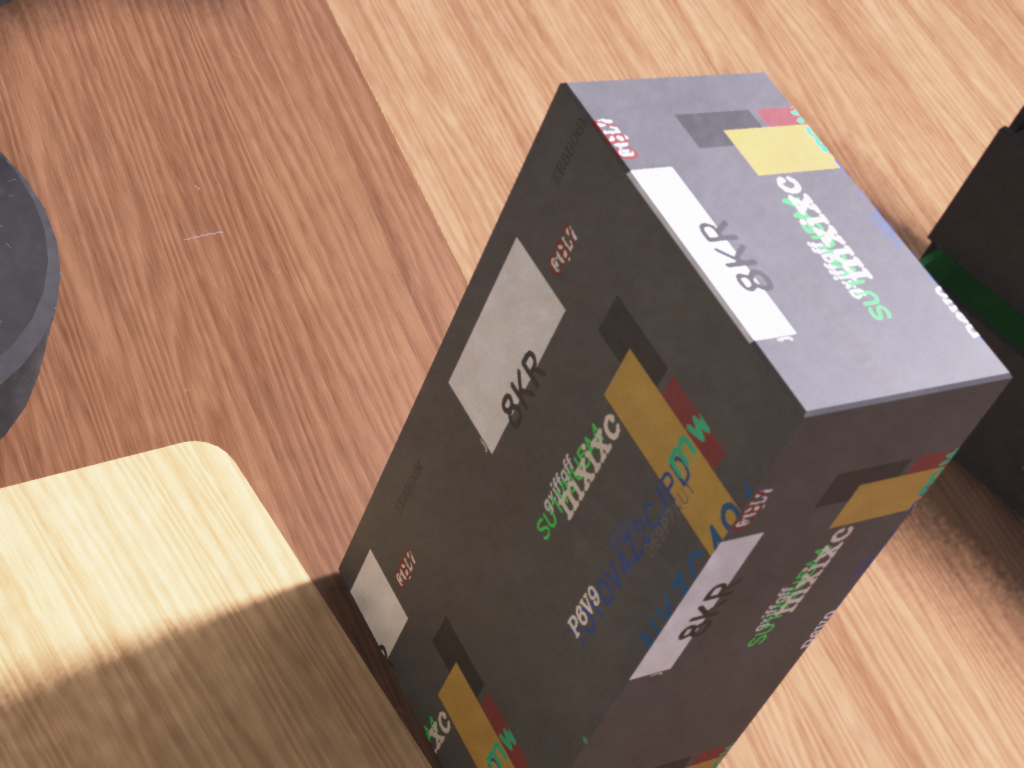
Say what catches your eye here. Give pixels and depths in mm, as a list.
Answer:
- box [657, 434]: 383 mm

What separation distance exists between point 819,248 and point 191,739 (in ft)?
0.63

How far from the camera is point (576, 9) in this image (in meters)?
2.40

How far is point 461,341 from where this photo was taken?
17.31 inches

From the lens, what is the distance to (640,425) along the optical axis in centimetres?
38.8

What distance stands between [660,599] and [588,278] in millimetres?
68

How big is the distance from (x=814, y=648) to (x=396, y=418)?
1278 millimetres

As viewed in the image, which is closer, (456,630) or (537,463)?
(537,463)

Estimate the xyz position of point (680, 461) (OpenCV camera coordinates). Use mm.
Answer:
(34, 16, 378)

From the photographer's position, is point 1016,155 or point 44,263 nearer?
point 44,263

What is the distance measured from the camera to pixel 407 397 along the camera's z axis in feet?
1.84

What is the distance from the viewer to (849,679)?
1.76m

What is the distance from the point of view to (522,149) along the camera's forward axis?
2155 millimetres

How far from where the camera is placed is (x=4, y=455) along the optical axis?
1.621 feet

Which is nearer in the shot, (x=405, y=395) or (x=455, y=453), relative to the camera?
(x=455, y=453)

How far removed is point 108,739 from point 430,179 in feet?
5.38

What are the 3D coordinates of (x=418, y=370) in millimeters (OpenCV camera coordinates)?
(-28, -4, 571)

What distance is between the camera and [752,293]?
0.37 metres
